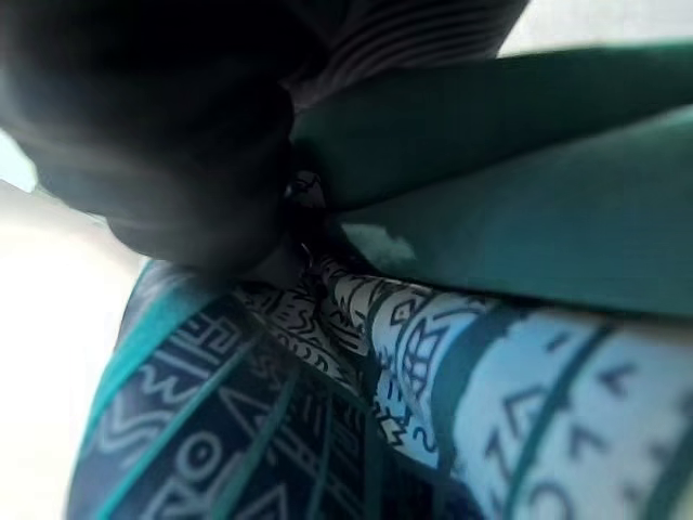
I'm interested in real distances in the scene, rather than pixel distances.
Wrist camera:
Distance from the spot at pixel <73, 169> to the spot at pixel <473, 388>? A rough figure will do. Approx. 8 centimeters
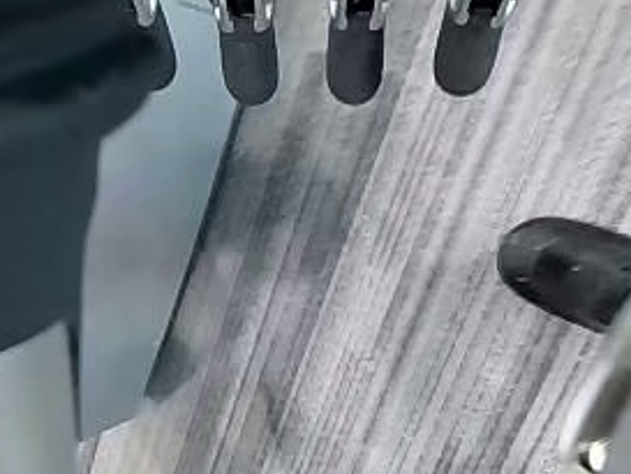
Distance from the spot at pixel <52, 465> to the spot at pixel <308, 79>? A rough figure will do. Approx. 54 centimeters
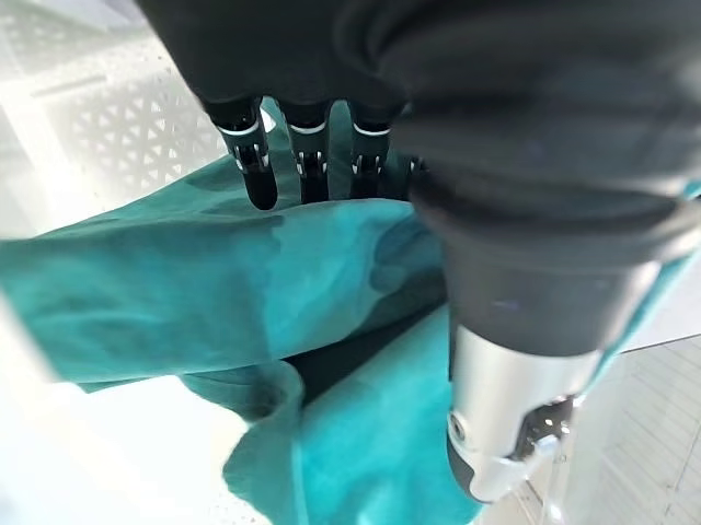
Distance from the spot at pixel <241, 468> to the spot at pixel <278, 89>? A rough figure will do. Approx. 10 centimeters
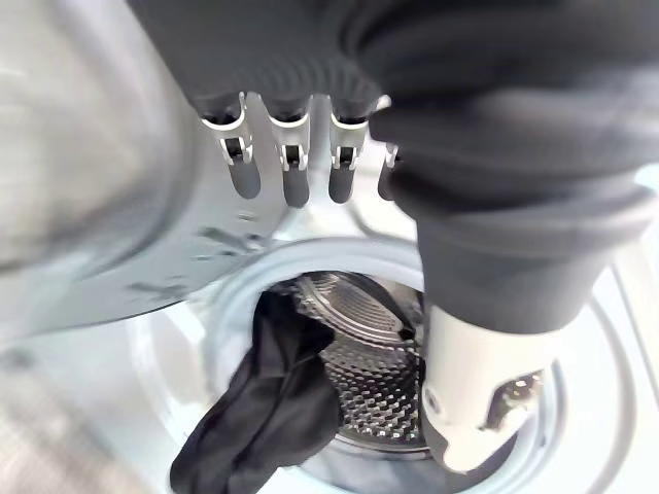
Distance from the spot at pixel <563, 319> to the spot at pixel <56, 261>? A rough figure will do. Approx. 26 centimeters
